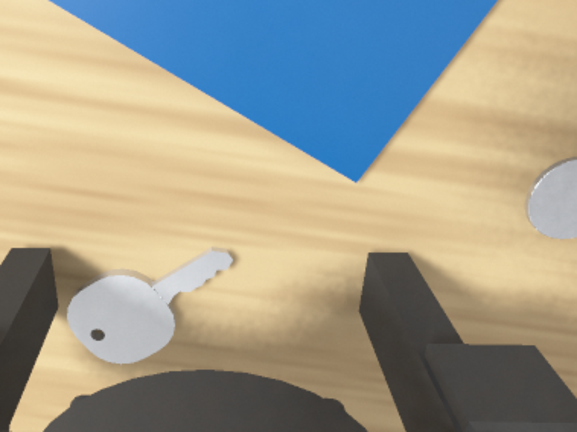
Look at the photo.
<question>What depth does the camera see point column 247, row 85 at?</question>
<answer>0.119 metres.</answer>
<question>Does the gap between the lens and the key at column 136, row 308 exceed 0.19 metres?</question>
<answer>No.</answer>
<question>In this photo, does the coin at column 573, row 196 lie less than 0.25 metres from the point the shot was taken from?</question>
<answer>Yes.</answer>
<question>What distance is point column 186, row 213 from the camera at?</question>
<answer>0.133 metres.</answer>
